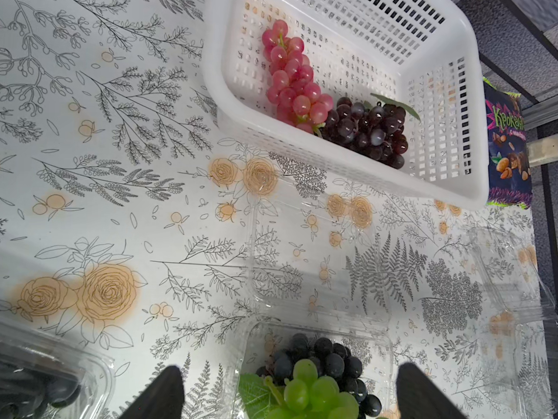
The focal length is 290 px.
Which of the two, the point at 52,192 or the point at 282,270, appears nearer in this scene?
the point at 52,192

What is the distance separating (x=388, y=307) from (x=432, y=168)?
184 mm

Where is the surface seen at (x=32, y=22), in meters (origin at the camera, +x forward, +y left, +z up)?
(0.247, 0.203, 0.145)

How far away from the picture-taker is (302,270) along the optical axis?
32.8 centimetres

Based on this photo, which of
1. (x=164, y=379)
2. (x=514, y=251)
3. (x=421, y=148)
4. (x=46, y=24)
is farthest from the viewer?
(x=514, y=251)

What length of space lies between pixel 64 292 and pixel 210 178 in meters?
0.147

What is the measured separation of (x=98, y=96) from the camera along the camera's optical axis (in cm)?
26.1

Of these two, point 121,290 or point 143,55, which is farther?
point 143,55

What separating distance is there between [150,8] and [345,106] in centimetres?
22.3

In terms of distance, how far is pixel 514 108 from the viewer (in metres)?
0.561

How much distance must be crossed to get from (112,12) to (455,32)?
1.376ft

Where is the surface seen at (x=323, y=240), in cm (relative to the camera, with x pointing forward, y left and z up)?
(35.0, -5.4, -3.4)

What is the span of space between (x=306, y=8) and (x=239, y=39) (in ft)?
0.359

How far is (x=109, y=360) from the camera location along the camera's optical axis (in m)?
0.233

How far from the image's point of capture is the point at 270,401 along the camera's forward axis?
22.7cm

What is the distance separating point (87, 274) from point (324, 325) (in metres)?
0.235

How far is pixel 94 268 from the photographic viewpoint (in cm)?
23.8

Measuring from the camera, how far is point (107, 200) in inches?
9.88

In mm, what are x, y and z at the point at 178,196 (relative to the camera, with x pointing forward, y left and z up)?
(279, 94, 11)

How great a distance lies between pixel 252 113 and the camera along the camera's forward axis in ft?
0.684

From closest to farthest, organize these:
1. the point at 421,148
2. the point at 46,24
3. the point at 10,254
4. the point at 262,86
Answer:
the point at 10,254 < the point at 46,24 < the point at 262,86 < the point at 421,148

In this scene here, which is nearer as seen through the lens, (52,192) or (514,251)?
(52,192)

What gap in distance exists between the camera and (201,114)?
30.3cm
